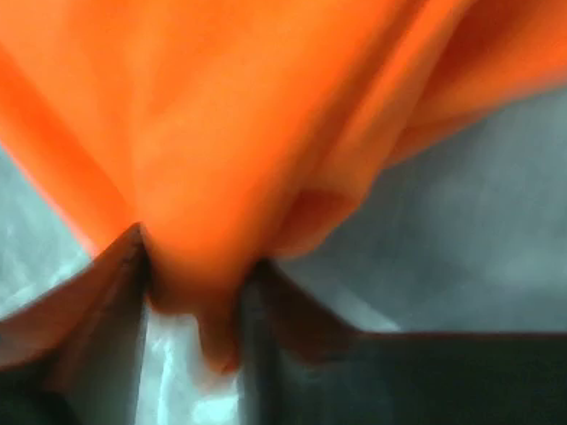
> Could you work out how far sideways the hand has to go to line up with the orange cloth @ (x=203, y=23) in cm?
Right: 0.4 cm
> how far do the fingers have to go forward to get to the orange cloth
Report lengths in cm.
Approx. 2.0 cm
